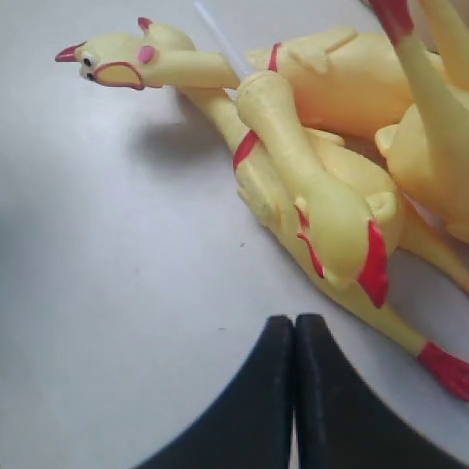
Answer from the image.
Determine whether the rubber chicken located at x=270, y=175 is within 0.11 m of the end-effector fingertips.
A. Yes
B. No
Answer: B
